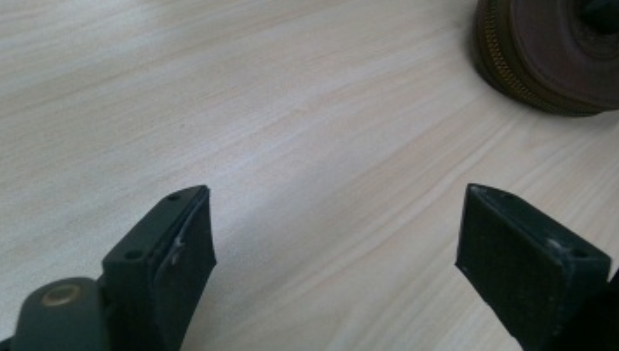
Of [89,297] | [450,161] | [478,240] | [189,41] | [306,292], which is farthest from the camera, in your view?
[450,161]

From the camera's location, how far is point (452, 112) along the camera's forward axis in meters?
0.197

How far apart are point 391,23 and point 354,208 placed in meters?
0.114

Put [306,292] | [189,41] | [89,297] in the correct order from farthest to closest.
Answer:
[189,41] > [306,292] > [89,297]

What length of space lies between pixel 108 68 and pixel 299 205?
91 mm

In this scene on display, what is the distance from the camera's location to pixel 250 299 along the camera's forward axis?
128 millimetres

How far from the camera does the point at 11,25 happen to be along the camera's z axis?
0.457 ft

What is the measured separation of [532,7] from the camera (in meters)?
0.198

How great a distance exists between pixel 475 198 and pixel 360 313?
68 millimetres

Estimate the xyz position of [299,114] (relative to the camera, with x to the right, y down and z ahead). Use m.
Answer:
(-0.005, -0.026, 0.166)

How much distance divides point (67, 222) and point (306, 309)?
0.085 m

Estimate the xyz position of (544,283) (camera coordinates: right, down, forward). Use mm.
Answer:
(44, 20, 70)

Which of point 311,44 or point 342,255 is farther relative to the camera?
point 311,44

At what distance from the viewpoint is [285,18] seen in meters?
0.186

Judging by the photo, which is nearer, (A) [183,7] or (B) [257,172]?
(B) [257,172]

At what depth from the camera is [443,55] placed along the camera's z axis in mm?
213

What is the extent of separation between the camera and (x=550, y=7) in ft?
0.655

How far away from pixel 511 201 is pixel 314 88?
0.107m

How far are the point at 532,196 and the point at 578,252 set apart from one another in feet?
0.453

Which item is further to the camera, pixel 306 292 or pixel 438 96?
pixel 438 96

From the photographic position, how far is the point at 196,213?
0.284 feet

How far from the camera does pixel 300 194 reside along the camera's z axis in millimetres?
151

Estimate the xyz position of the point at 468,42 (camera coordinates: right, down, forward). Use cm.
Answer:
(9.3, -7.8, 22.5)
